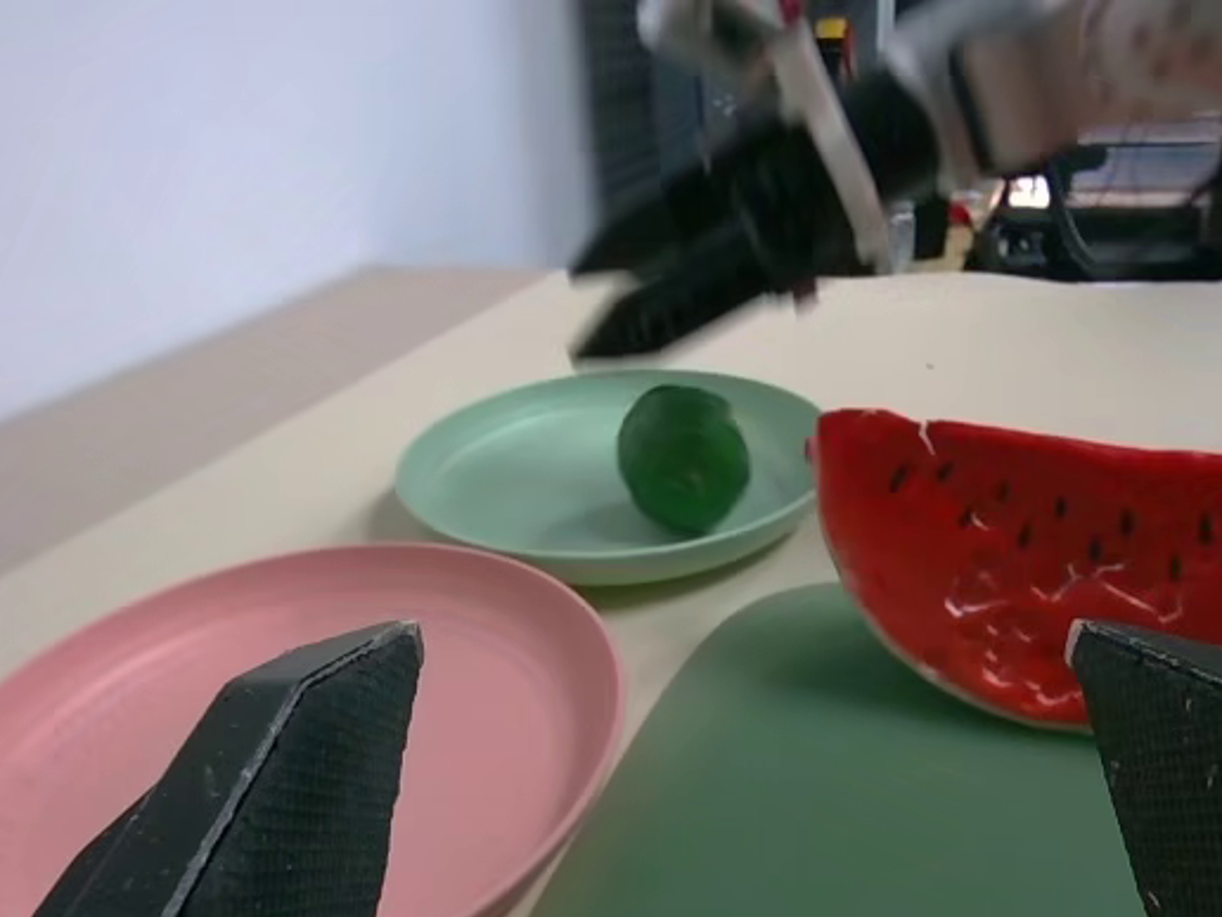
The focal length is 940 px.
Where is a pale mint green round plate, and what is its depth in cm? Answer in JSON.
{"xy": [510, 475], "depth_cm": 43.8}
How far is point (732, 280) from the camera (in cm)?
32.0
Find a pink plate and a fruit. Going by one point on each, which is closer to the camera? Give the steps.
Pink plate: at (41, 764), depth ≈ 27.6 cm
Fruit: at (685, 460), depth ≈ 36.9 cm
Comparison: 27.6 < 36.9
Closer: pink plate
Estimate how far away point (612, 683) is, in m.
0.275
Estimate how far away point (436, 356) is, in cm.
63.7
